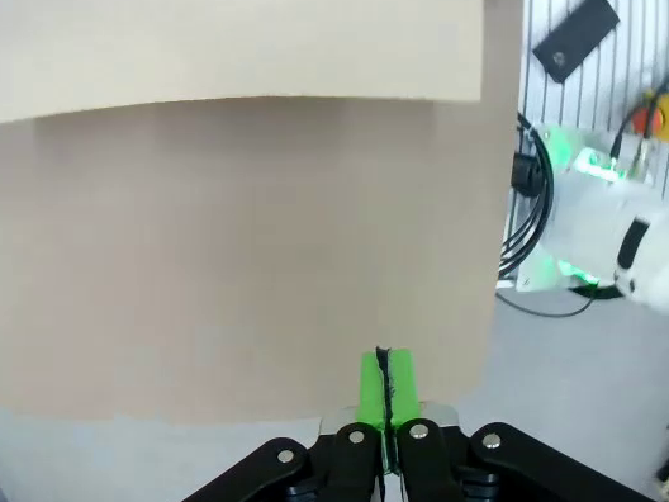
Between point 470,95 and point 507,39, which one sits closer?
point 470,95

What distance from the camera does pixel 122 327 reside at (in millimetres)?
416

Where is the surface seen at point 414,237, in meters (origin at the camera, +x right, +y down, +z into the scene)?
(0.075, -0.012, 0.425)

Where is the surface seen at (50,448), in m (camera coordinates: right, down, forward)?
(-1.146, 0.782, 1.471)

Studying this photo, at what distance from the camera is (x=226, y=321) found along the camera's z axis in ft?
1.407

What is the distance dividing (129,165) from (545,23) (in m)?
0.522

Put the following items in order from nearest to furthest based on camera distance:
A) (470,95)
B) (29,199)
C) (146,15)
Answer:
(146,15) < (470,95) < (29,199)

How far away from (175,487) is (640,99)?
1.925m

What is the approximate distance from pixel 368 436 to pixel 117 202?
1.135 ft

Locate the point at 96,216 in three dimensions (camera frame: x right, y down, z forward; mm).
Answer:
(-214, -31, 375)

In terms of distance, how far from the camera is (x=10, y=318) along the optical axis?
0.394m

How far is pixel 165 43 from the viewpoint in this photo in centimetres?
23.5

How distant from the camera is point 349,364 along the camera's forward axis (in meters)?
0.466

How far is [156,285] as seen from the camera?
1.334 feet

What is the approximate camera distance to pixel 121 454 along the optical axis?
4.960 ft

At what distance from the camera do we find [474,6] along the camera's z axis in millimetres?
255

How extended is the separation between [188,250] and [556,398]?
5.630 ft

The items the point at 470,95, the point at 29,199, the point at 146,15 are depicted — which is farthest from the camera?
the point at 29,199

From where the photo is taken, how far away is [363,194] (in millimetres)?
404

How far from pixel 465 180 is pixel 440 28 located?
0.593 ft

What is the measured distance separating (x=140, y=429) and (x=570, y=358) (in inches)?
64.15

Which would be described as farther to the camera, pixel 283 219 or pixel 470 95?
pixel 283 219

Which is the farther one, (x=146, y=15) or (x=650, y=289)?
(x=650, y=289)
